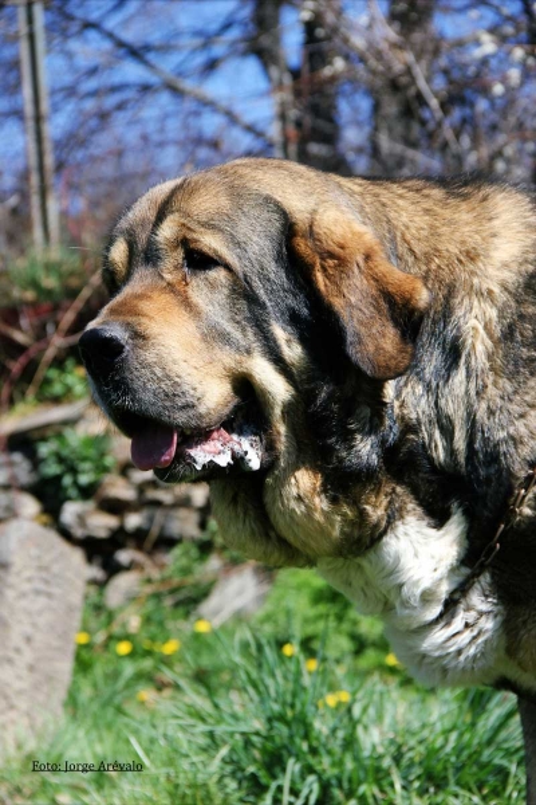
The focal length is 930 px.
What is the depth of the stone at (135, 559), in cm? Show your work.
Edge pixels: (113, 558), (157, 568)
True size ~ 33.2 cm
Apparent size = sqrt((157 - 113)**2 + (568 - 558)**2) = 45 px
Distance from the camera = focal length * true size / apparent size = 930 * 33.2 / 45 = 686.1 cm
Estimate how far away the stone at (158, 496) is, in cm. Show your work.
Edge pixels: (140, 497), (175, 496)
True size ~ 25.3 cm
Apparent size = sqrt((175 - 140)**2 + (497 - 496)**2) = 35 px
Distance from the camera = focal length * true size / apparent size = 930 * 25.3 / 35 = 672.3 cm
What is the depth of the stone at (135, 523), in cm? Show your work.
Edge pixels: (133, 511), (133, 534)
True size ~ 16.9 cm
Apparent size = 534 - 511 = 23 px
Distance from the camera = focal length * true size / apparent size = 930 * 16.9 / 23 = 683.3 cm
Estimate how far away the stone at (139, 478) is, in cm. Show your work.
Edge pixels: (127, 477), (155, 477)
True size ~ 20.9 cm
Apparent size = 155 - 127 = 28 px
Distance from the camera = focal length * true size / apparent size = 930 * 20.9 / 28 = 694.2 cm
